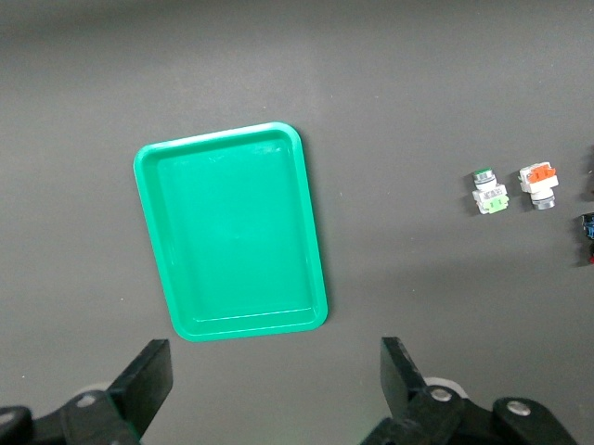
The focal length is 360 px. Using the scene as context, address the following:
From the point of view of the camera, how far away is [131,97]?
55.8 centimetres

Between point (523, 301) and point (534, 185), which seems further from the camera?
point (523, 301)

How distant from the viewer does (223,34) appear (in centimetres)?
52.7

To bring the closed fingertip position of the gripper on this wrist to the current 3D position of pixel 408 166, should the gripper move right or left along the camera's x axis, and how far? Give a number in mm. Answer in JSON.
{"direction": "right", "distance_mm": 175}

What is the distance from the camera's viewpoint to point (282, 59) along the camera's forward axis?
0.526 m

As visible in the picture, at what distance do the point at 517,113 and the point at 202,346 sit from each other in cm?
62.7

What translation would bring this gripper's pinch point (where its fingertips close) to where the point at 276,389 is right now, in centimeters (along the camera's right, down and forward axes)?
(-3.2, 23.1, 47.8)

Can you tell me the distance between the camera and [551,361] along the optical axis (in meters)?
0.584

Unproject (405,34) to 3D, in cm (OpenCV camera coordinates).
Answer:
(14.9, -27.1, 50.4)

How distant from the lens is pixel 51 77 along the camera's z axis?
563 mm

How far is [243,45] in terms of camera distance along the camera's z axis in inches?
20.76

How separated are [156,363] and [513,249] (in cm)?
56.8

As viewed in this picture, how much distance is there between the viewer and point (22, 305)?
25.80 inches

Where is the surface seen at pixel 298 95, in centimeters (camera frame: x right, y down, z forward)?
(-0.2, -19.6, 53.4)

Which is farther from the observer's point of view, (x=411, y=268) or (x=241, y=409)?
(x=241, y=409)

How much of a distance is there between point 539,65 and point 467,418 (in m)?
0.563

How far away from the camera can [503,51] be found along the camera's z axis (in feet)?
1.630

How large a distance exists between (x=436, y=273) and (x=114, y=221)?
0.538 metres

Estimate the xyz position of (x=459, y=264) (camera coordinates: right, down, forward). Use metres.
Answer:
(0.252, 0.060, 0.565)

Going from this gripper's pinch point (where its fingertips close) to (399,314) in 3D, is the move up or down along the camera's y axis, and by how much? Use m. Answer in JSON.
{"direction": "down", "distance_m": 0.083}

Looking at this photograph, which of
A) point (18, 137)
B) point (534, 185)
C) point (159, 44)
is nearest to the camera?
point (534, 185)

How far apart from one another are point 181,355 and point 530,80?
2.328 ft

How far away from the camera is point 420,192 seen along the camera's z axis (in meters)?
0.548

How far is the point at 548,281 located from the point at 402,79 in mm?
386

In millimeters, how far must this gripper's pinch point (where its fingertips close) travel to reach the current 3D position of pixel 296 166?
392

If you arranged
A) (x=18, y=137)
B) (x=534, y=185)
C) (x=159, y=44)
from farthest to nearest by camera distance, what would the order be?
(x=18, y=137) → (x=159, y=44) → (x=534, y=185)

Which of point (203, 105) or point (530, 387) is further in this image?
point (530, 387)
